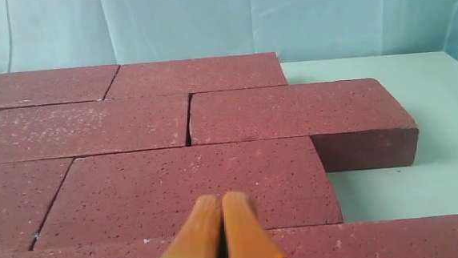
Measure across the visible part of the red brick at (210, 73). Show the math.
Physical size ~ 23.1 cm
Edge pixels: (114, 82), (280, 68)
Apparent size = sqrt((280 - 114)**2 + (82 - 68)**2) = 167 px
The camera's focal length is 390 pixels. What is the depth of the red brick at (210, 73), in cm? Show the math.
Depth = focal length * physical size / apparent size = 390 * 23.1 / 167 = 53.9 cm
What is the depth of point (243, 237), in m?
0.089
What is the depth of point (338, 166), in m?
0.423
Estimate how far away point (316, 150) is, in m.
0.411
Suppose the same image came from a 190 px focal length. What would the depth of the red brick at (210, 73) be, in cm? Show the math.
Depth = focal length * physical size / apparent size = 190 * 23.1 / 167 = 26.3 cm
